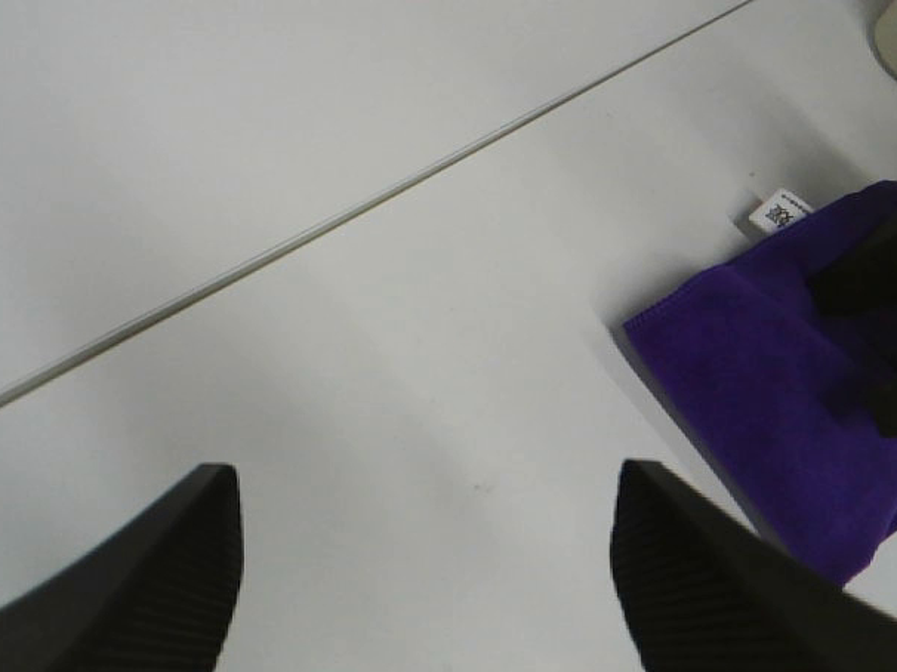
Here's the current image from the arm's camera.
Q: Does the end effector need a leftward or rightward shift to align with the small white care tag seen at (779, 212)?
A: Right, I think.
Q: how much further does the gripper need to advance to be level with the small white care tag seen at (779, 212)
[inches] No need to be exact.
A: Around 11 in to go.
